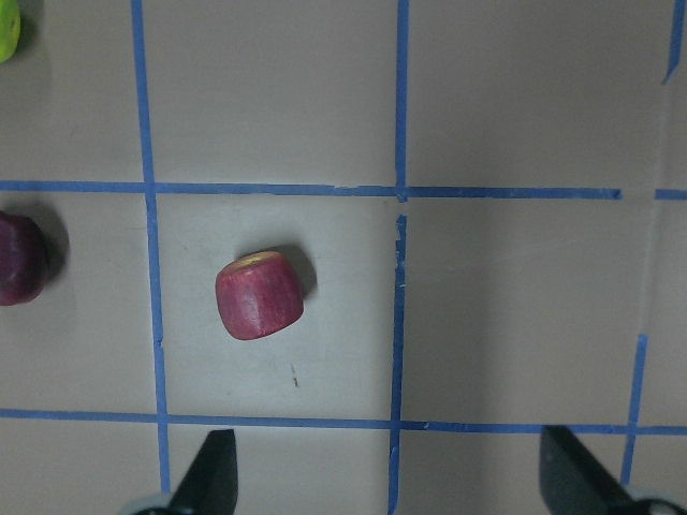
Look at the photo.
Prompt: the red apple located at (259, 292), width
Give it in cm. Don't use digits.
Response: Seven centimetres.

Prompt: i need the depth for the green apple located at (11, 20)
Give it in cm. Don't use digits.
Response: Forty-two centimetres.

